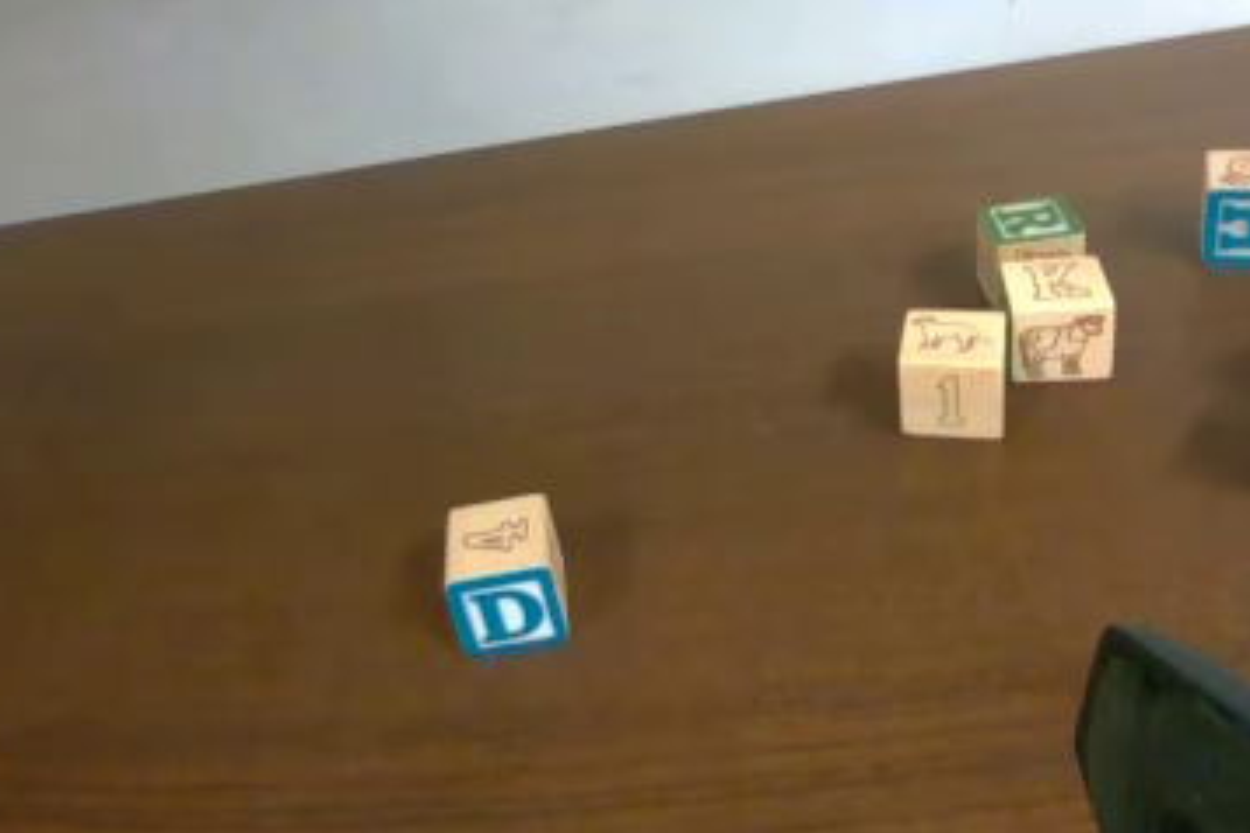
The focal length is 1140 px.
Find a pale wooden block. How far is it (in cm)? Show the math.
Position in the image: (954, 341)
Endpoints: (949, 434), (953, 311)
Span in the image = sqrt((953 - 949)^2 + (434 - 311)^2) = 123 px
Physical span ≈ 3.8 cm
Depth = focal length * physical span / span in the image = 1140 * 3.8 / 123 = 35.2 cm
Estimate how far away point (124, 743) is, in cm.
32.3
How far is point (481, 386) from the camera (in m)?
0.437
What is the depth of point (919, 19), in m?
0.582
